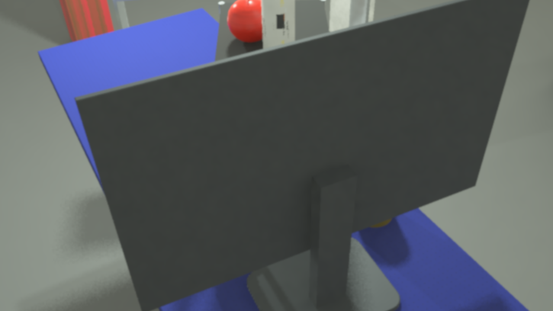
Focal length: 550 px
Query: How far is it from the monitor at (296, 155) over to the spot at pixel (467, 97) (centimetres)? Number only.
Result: 27.0
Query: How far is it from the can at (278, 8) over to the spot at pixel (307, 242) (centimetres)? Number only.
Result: 36.0
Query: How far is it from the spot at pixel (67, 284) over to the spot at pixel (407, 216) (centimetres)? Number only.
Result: 149.2
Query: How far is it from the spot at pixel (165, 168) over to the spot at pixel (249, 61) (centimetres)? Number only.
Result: 15.4
